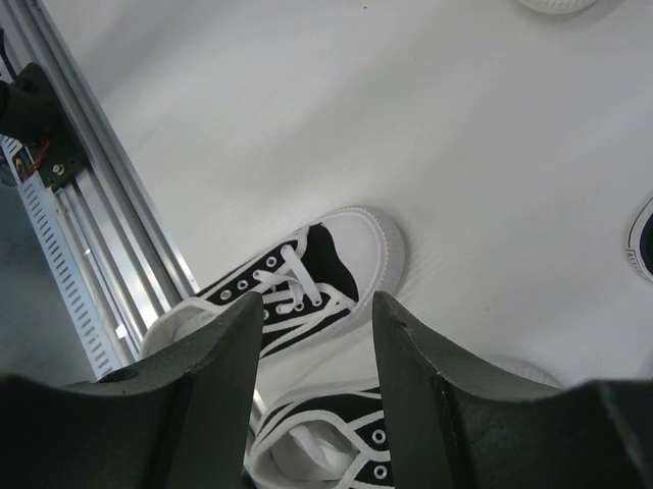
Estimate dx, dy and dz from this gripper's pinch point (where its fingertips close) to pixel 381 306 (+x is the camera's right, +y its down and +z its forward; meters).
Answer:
(0.022, -0.001, -0.018)

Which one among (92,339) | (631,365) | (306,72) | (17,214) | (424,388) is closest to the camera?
(424,388)

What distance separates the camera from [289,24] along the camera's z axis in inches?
16.79

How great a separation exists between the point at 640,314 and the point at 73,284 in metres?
0.572

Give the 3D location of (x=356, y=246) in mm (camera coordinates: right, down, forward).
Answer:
(25, -1, 328)

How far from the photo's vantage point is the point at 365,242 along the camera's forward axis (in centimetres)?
32.6

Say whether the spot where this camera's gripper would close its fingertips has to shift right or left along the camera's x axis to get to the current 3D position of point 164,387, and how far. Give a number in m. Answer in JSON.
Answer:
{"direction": "left", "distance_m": 0.023}

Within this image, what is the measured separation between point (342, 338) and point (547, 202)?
207mm

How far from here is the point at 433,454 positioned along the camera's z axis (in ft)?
0.233

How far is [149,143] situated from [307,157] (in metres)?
0.210

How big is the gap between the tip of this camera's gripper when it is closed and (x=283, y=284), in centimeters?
18.9

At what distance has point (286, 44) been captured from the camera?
1.394ft

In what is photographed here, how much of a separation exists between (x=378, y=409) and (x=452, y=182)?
0.645 ft

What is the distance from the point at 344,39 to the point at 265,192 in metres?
0.174

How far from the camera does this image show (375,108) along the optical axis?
0.380 metres

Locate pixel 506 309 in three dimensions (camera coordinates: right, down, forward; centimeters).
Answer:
(14.5, 4.9, 32.0)

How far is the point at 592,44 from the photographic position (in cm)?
32.2

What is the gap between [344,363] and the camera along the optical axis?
0.359 m

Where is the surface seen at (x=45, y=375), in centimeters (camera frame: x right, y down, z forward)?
(-34.2, 15.6, 48.1)

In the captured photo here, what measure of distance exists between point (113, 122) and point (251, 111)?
0.659ft

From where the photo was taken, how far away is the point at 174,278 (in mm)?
436

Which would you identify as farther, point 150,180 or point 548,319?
point 150,180

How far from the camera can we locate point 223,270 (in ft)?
1.363

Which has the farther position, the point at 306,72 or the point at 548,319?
the point at 306,72

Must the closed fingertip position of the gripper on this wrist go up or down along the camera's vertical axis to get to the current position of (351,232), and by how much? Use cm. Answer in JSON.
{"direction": "up", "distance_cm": 3.3}

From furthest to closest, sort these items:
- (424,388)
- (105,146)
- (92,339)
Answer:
(105,146), (92,339), (424,388)
